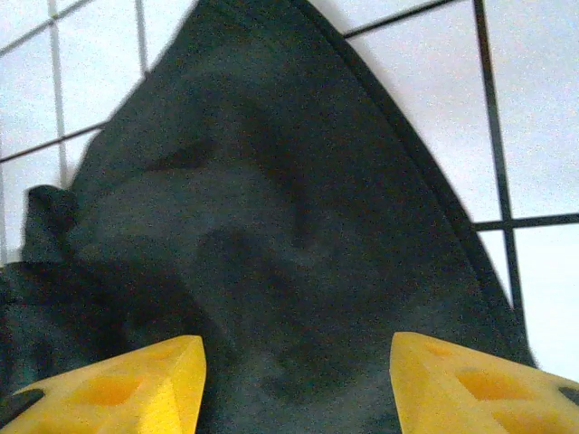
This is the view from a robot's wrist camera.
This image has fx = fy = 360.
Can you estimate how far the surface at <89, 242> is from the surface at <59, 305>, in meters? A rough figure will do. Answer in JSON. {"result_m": 0.05}
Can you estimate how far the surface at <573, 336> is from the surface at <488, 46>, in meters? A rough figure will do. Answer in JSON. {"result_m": 0.12}
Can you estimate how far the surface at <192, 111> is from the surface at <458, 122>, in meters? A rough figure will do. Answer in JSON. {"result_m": 0.15}
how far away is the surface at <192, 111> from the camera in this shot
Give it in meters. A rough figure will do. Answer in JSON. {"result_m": 0.21}
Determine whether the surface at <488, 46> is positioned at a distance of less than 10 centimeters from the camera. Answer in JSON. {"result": false}
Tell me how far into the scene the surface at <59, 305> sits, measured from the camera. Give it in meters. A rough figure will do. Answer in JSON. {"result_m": 0.22}
